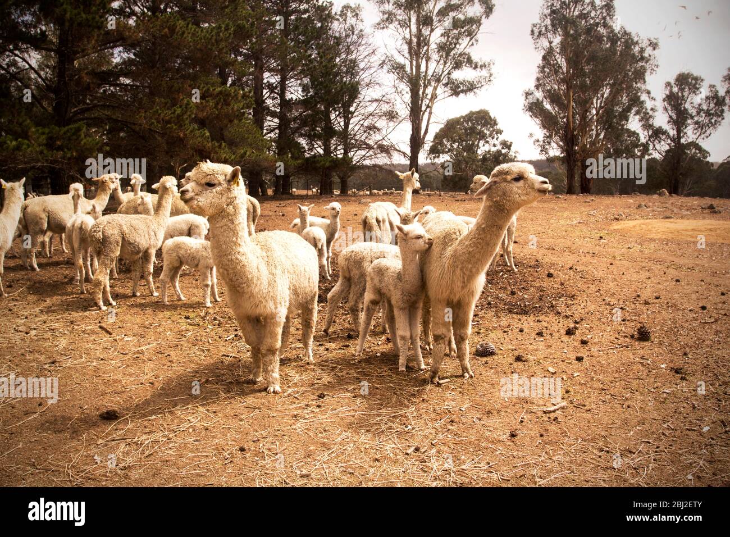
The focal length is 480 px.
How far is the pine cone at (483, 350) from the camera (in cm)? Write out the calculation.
Endpoints: (474, 351), (496, 351)
Real size ≈ 31.2 cm
Size in pixels = 496 − 474 = 22 px
Distance = focal length × real size / size in pixels = 480 × 31.2 / 22 = 680.7 cm
